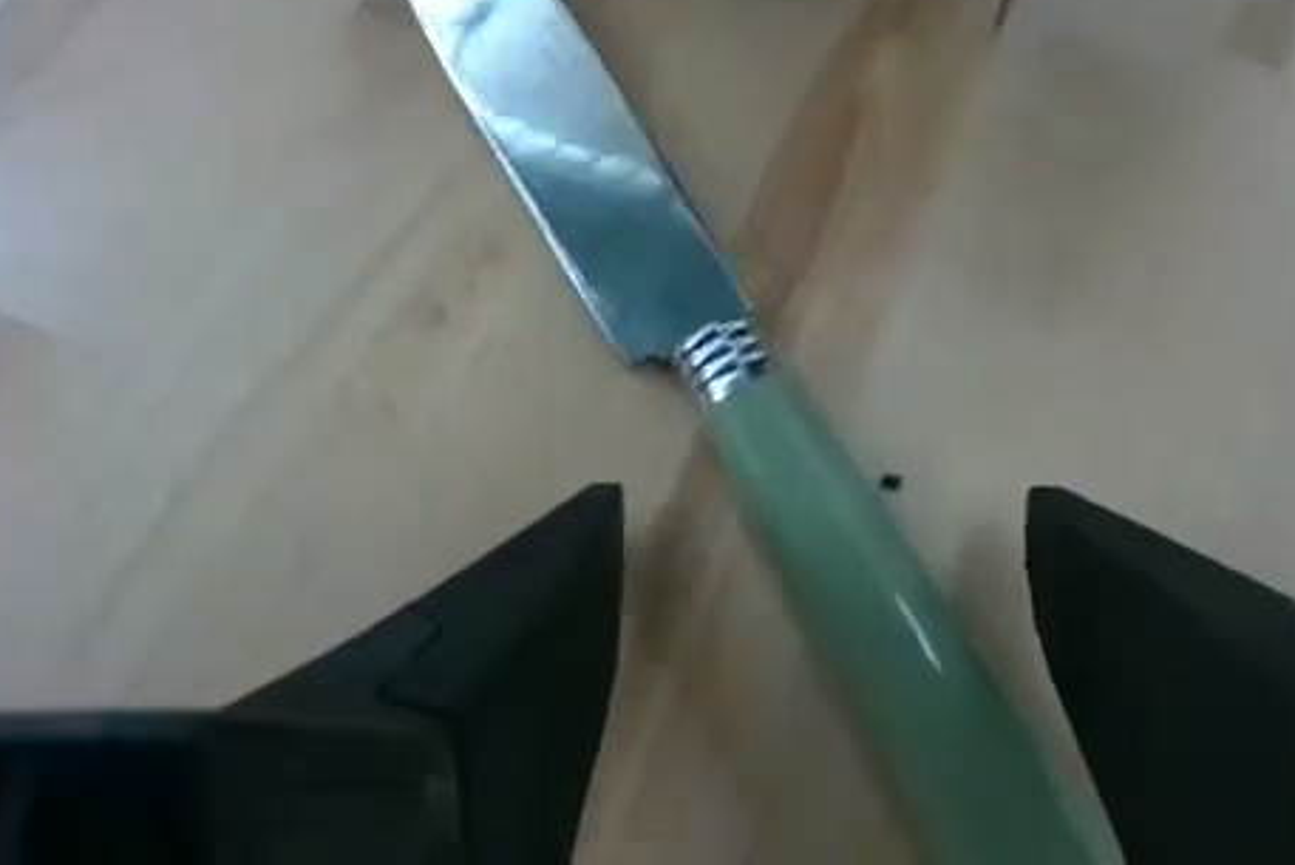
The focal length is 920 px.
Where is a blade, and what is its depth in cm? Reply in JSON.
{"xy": [525, 69], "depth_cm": 12.7}
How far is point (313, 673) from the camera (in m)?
0.062
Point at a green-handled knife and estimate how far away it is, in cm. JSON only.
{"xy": [967, 767], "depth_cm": 10.3}
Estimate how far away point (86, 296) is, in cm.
11.7
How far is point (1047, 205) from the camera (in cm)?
13.1
